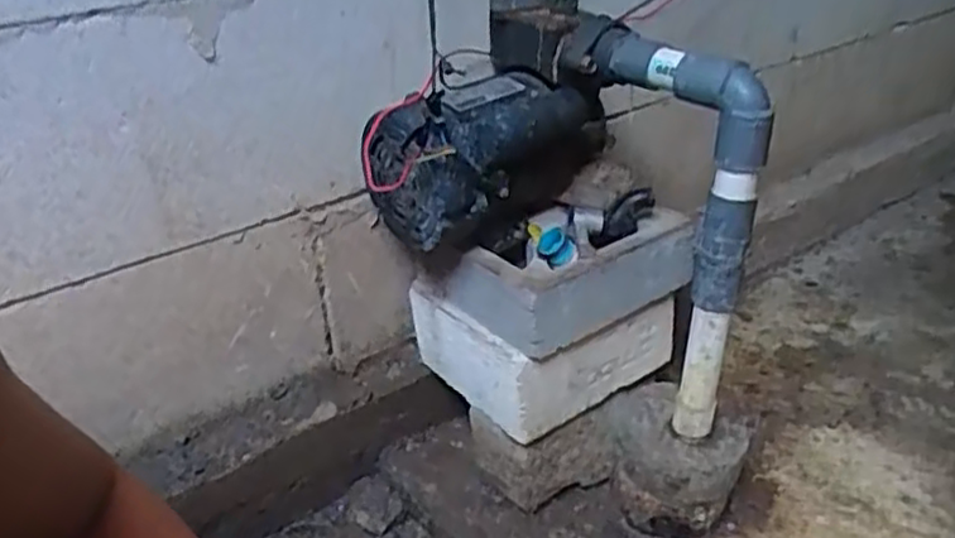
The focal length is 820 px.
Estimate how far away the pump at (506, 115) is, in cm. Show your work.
Edges: (362, 134), (605, 132)
Real size ≈ 22.9 cm
Apparent size = √((605 - 362)² + (134 - 132)²) = 243 px
Depth = focal length · real size / apparent size = 820 · 22.9 / 243 = 77.3 cm
